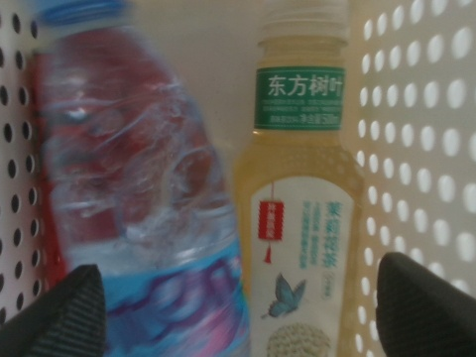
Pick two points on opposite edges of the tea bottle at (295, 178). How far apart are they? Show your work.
True span ≈ 5.4 cm
Edge pixels: (234, 178), (361, 178)
Span in the image = 361 - 234 = 127 px
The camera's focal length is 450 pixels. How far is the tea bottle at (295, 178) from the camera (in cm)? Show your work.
Distance from the camera = focal length * true span / span in the image = 450 * 5.4 / 127 = 19.1 cm
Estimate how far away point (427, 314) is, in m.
0.093
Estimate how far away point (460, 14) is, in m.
0.157
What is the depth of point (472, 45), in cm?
15.2
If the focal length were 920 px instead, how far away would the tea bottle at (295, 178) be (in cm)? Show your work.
Distance from the camera = focal length * true span / span in the image = 920 * 5.4 / 127 = 39.1 cm
